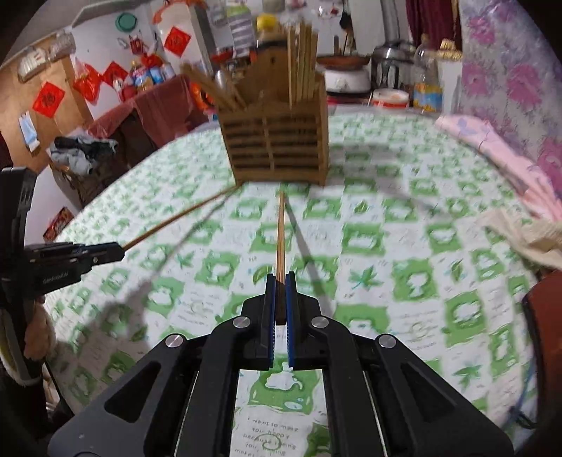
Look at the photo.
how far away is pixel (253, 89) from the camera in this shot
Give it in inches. Around 10.9 inches
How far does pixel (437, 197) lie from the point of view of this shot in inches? Around 9.1 inches
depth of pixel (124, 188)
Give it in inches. Around 16.9 inches
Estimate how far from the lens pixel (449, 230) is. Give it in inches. Around 7.4 inches
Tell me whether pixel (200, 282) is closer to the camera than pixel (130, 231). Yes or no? Yes
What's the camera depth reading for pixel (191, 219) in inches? Around 11.0 inches
